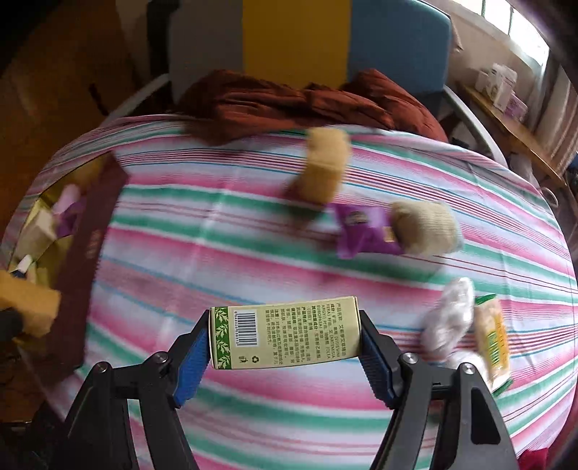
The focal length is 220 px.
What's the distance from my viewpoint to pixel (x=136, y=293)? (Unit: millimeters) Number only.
176

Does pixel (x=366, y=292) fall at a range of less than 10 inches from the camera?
yes

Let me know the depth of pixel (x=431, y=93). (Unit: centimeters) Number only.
51.2

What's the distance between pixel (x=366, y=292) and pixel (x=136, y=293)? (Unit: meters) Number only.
0.210

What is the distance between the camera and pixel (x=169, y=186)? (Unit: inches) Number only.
9.4

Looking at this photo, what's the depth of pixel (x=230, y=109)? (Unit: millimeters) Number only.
246

